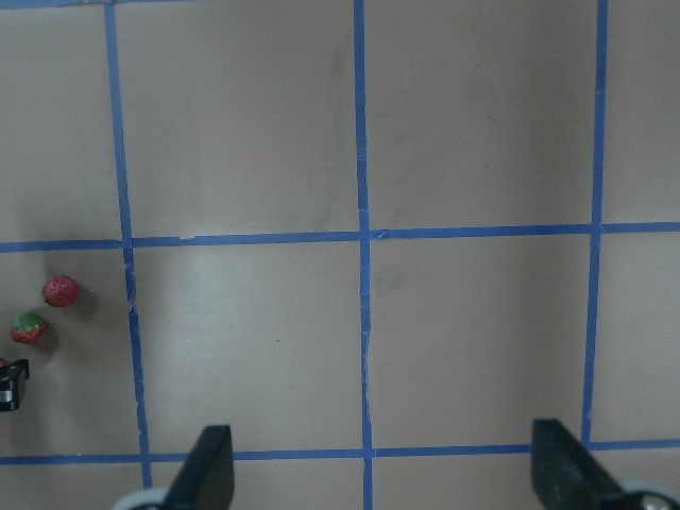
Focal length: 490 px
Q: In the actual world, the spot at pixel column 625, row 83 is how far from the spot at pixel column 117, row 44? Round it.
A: 49 centimetres
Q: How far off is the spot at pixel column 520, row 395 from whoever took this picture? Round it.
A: 52 centimetres
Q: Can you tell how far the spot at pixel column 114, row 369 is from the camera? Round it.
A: 52 centimetres
